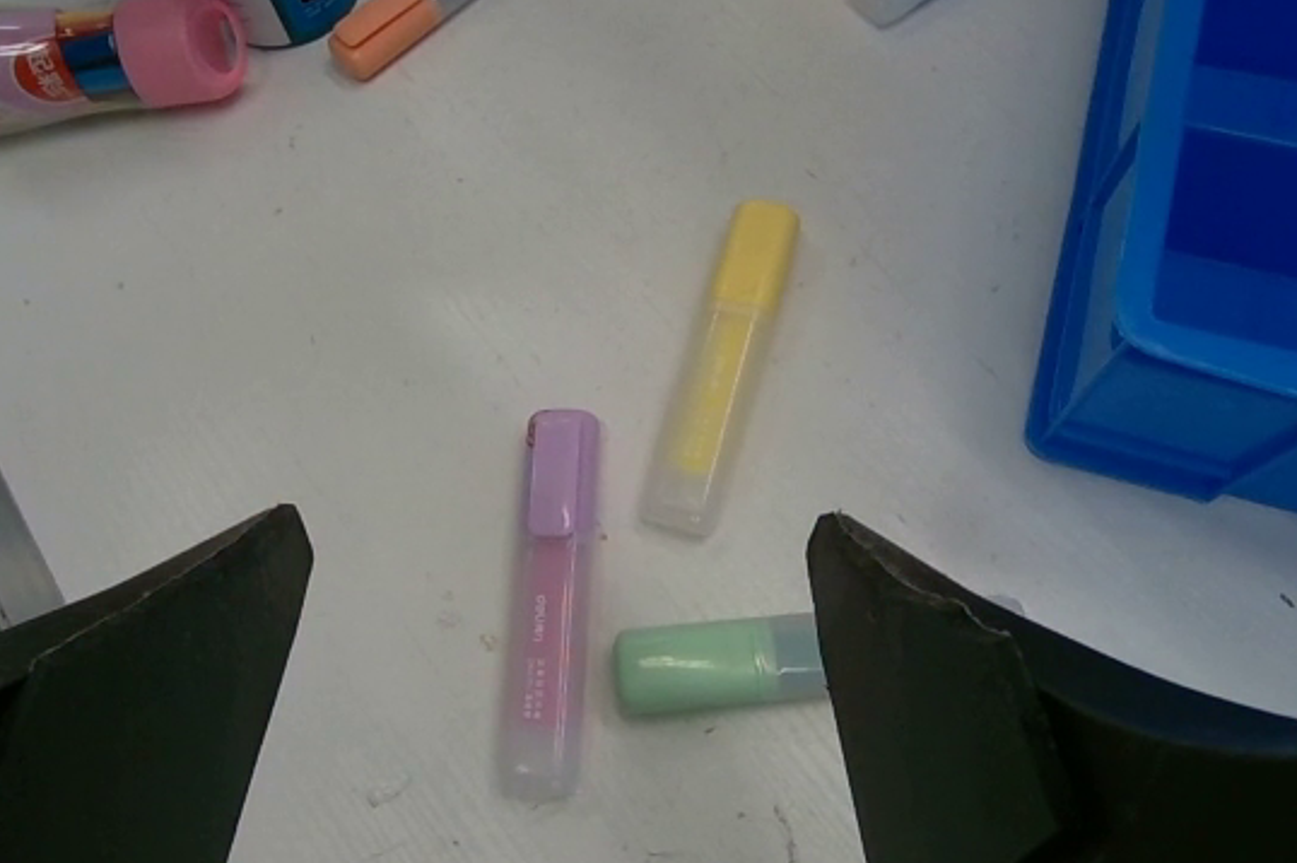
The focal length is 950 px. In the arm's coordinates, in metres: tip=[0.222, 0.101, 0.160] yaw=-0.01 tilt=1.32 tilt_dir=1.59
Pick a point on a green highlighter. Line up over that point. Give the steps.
Green highlighter: at (753, 659)
Where the gripper would land: (613, 685)
Offset right in the picture ≈ 0.039 m
Offset up in the picture ≈ 0.006 m
Picture right, in the arm's axes = (cos(yaw), sin(yaw)) = (cos(-0.01), sin(-0.01)) = (1.000, -0.010)
Picture up, in the arm's axes = (-sin(yaw), cos(yaw)) = (0.010, 1.000)
Move = offset right * picture right + offset up * picture up = 0.039 * (1.000, -0.010) + 0.006 * (0.010, 1.000) = (0.039, 0.006) m
Target = tip + move = (0.222, 0.101) + (0.039, 0.006) = (0.261, 0.107) m
Distance to move = sqrt(0.039^2 + 0.006^2) = 0.039 m
Lined up already (within 0.02 m)? 0.039 >= 0.02, so no
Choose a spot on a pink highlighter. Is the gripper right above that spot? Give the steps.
Pink highlighter: at (550, 632)
Where the gripper would land: (613, 685)
Offset right in the picture ≈ -0.019 m
Offset up in the picture ≈ 0.015 m
Picture right, in the arm's axes = (cos(yaw), sin(yaw)) = (cos(-0.01), sin(-0.01)) = (1.000, -0.010)
Picture up, in the arm's axes = (-sin(yaw), cos(yaw)) = (0.010, 1.000)
Move = offset right * picture right + offset up * picture up = -0.019 * (1.000, -0.010) + 0.015 * (0.010, 1.000) = (-0.019, 0.015) m
Target = tip + move = (0.222, 0.101) + (-0.019, 0.015) = (0.203, 0.116) m
Distance to move = sqrt((-0.019)^2 + 0.015^2) = 0.024 m
Lined up (within 0.02 m)? 0.024 >= 0.02, so no
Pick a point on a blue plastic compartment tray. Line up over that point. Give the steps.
Blue plastic compartment tray: at (1204, 357)
Where the gripper would land: (613, 685)
Offset right in the picture ≈ 0.140 m
Offset up in the picture ≈ 0.058 m
Picture right, in the arm's axes = (cos(yaw), sin(yaw)) = (cos(-0.01), sin(-0.01)) = (1.000, -0.010)
Picture up, in the arm's axes = (-sin(yaw), cos(yaw)) = (0.010, 1.000)
Move = offset right * picture right + offset up * picture up = 0.140 * (1.000, -0.010) + 0.058 * (0.010, 1.000) = (0.141, 0.057) m
Target = tip + move = (0.222, 0.101) + (0.141, 0.057) = (0.363, 0.158) m
Distance to move = sqrt(0.141^2 + 0.057^2) = 0.152 m
Lined up already (within 0.02 m)? 0.152 >= 0.02, so no
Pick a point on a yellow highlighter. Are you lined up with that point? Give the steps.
Yellow highlighter: at (726, 357)
Where the gripper would land: (613, 685)
Offset right in the picture ≈ 0.036 m
Offset up in the picture ≈ 0.101 m
Picture right, in the arm's axes = (cos(yaw), sin(yaw)) = (cos(-0.01), sin(-0.01)) = (1.000, -0.010)
Picture up, in the arm's axes = (-sin(yaw), cos(yaw)) = (0.010, 1.000)
Move = offset right * picture right + offset up * picture up = 0.036 * (1.000, -0.010) + 0.101 * (0.010, 1.000) = (0.037, 0.101) m
Target = tip + move = (0.222, 0.101) + (0.037, 0.101) = (0.259, 0.202) m
Distance to move = sqrt(0.037^2 + 0.101^2) = 0.108 m
Lined up (within 0.02 m)? 0.108 >= 0.02, so no
